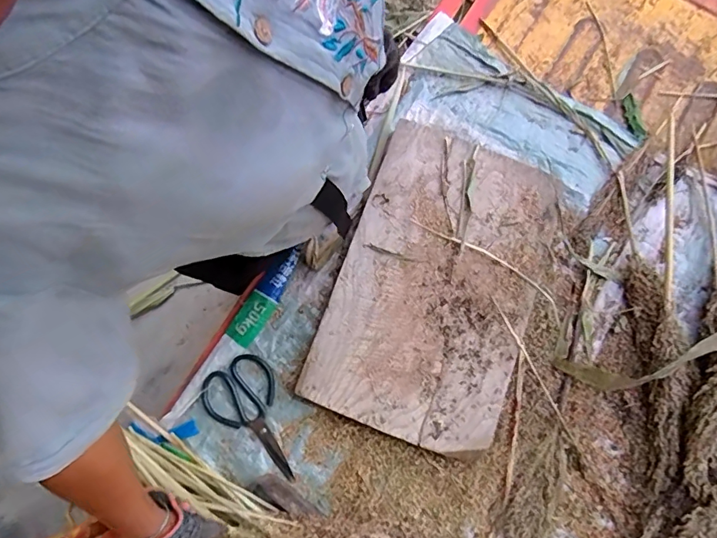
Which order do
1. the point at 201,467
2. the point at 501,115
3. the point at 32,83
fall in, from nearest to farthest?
the point at 32,83, the point at 201,467, the point at 501,115

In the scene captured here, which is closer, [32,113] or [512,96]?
[32,113]

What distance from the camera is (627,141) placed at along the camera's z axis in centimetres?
84.8

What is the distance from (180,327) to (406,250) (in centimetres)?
81.0

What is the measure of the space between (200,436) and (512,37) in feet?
2.91

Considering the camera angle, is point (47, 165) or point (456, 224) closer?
point (47, 165)

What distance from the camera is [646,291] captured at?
2.505 feet

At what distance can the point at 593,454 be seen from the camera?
2.420 feet

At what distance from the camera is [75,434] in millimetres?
385

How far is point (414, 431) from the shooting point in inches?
27.34

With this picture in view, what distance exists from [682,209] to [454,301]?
0.46 m

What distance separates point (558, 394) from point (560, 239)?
0.26 metres

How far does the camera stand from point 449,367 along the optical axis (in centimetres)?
71.6

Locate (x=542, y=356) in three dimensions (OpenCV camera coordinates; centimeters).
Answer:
(29.9, 14.3, 76.3)

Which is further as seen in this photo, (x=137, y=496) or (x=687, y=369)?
(x=687, y=369)

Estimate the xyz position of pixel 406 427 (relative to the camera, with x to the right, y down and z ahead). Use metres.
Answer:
(0.071, 0.235, 0.694)

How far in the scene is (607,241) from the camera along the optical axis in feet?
2.67

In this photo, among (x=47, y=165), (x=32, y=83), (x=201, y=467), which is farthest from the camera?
(x=201, y=467)

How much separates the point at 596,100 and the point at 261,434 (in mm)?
828

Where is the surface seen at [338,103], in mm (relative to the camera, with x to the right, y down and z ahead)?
(-14, -119, 338)

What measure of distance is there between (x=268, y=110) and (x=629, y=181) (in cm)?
75.2

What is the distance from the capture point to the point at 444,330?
72.6 cm

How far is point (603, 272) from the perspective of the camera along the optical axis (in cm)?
77.5
